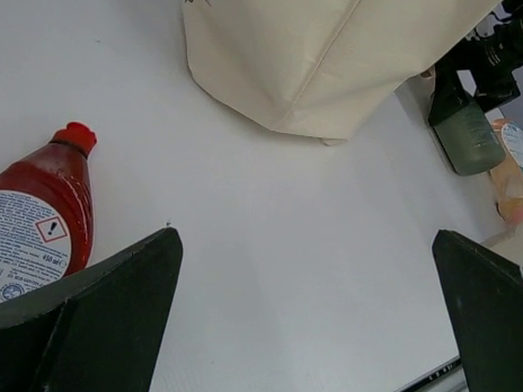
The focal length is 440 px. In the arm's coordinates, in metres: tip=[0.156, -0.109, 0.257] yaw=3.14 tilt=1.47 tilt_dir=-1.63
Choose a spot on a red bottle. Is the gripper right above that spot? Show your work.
Red bottle: pixel (24, 225)
Spot straight below the gripper: (149, 368)
Gap right in the picture ≈ -0.108 m
Gap up in the picture ≈ 0.072 m
Picture right, in the arm's axes = (cos(yaw), sin(yaw)) = (cos(3.14), sin(3.14)) = (-1.000, 0.002)
Picture up, in the arm's axes = (-sin(yaw), cos(yaw)) = (-0.002, -1.000)
Move = gap right × picture right + gap up × picture up = -0.108 × (-1.000, 0.002) + 0.072 × (-0.002, -1.000) = (0.108, -0.072) m
Target = tip + move = (0.156, -0.109) + (0.108, -0.072) = (0.264, -0.181) m
Length of the move = √(0.108² + (-0.072)²) = 0.130 m
Lined up (within 0.02 m)? 0.130 ≥ 0.02, so no
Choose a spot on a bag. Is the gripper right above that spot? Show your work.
Bag: pixel (317, 8)
Spot straight below the gripper: (149, 368)
Gap right in the picture ≈ 0.049 m
Gap up in the picture ≈ 0.269 m
Picture right, in the arm's axes = (cos(yaw), sin(yaw)) = (cos(3.14), sin(3.14)) = (-1.000, 0.002)
Picture up, in the arm's axes = (-sin(yaw), cos(yaw)) = (-0.002, -1.000)
Move = gap right × picture right + gap up × picture up = 0.049 × (-1.000, 0.002) + 0.269 × (-0.002, -1.000) = (-0.050, -0.269) m
Target = tip + move = (0.156, -0.109) + (-0.050, -0.269) = (0.106, -0.378) m
Length of the move = √((-0.050)² + (-0.269)²) = 0.274 m
Lined up (within 0.02 m)? 0.274 ≥ 0.02, so no
